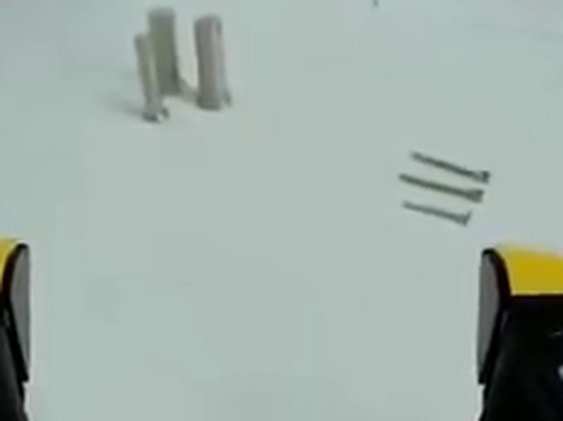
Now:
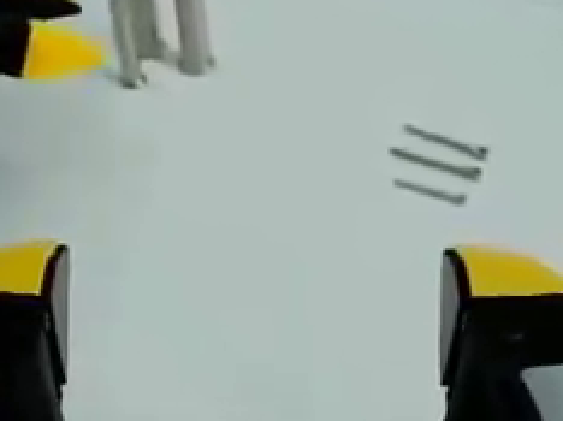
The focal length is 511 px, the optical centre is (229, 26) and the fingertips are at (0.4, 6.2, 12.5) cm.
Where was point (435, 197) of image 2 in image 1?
[441, 217]
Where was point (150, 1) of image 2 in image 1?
[171, 39]
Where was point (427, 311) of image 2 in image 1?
[447, 319]
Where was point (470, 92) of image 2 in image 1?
[471, 122]
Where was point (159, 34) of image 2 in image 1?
[179, 72]
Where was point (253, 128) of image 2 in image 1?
[271, 158]
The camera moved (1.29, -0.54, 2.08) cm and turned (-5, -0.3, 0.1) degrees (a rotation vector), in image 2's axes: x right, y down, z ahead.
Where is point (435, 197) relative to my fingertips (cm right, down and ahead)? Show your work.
In image 1: (441, 217)
Lens distortion: too large to triangulate
Depth by eye: about 23.1 cm
Right of the camera: about 10.3 cm
Down from the camera: about 8.5 cm
Offset = (right, down, depth) - fingertips = (10.3, 8.5, 23.1) - (0.4, 6.2, 12.5) = (9.9, 2.3, 10.6) cm
Would closing now pinch that exact spot? no
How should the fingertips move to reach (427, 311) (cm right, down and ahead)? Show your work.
In image 1: (447, 319)
Lens distortion: too large to triangulate
Depth by eye: about 17.5 cm
Right of the camera: about 8.1 cm
Down from the camera: about 11.7 cm
Offset = (right, down, depth) - fingertips = (8.1, 11.7, 17.5) - (0.4, 6.2, 12.5) = (7.7, 5.5, 5.0) cm
Would closing now pinch that exact spot? no
